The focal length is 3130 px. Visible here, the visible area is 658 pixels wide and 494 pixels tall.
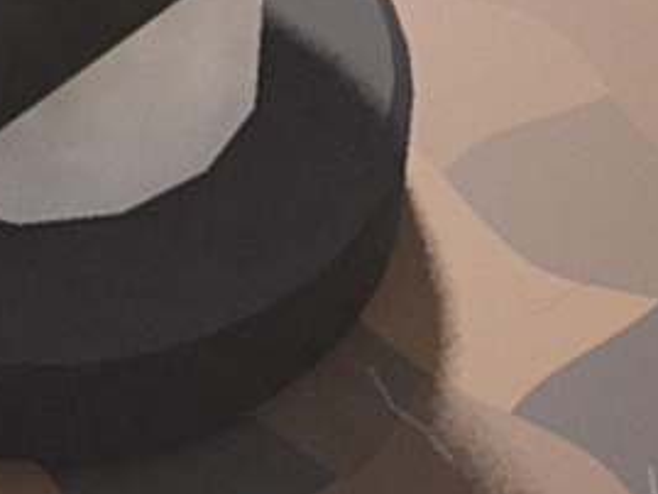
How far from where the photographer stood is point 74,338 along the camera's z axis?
1.734 feet

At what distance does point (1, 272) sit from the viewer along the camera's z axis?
21.10 inches

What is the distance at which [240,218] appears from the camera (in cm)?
54.7

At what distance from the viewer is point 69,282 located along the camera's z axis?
535mm

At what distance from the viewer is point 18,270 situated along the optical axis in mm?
537
